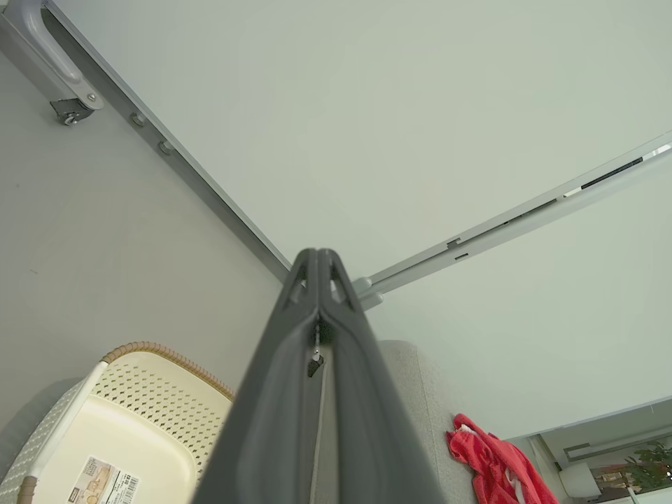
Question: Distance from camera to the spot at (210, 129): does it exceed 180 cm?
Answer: no

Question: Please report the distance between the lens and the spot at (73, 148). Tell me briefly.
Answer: 63 cm.

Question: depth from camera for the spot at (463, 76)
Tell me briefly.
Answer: Roughly 72 cm from the viewpoint.

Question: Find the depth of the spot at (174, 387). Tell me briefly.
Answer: The depth is 48 cm.

